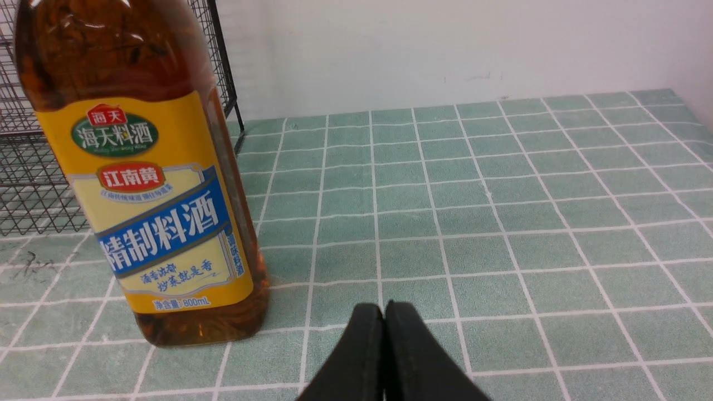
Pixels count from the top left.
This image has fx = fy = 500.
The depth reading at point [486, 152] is 0.490 meters.
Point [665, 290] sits 0.326 meters from the camera.
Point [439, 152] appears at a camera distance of 0.499 meters.
